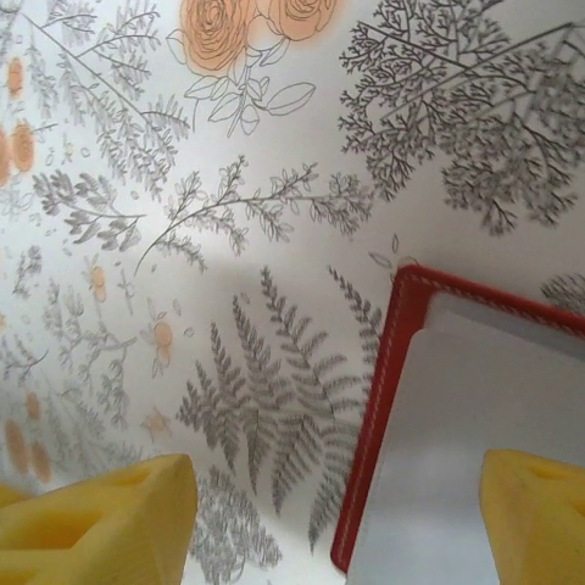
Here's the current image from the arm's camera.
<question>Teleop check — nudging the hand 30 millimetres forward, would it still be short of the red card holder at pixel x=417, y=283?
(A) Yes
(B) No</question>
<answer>A</answer>
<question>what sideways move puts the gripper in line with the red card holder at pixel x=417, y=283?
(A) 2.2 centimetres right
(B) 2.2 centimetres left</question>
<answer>A</answer>
